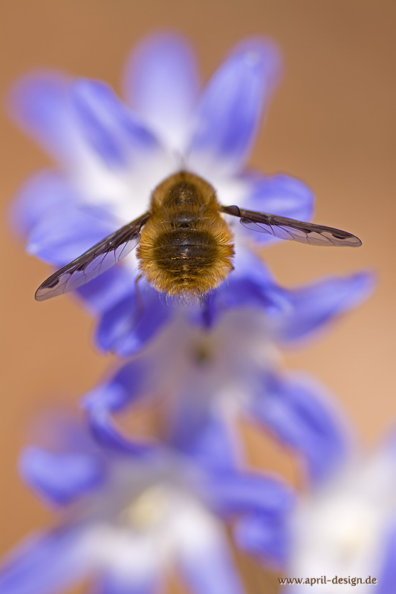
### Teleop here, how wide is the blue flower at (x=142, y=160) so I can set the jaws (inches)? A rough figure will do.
That'd be about 1 in.

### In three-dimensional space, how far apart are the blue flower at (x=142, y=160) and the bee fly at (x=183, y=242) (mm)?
Estimated: 21 mm.

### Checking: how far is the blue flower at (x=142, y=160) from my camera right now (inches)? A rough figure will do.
Its depth is about 4 in.

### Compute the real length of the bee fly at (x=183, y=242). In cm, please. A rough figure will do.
It measures roughly 2 cm.

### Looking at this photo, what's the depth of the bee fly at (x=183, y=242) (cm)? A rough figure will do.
Somewhere near 8 cm.

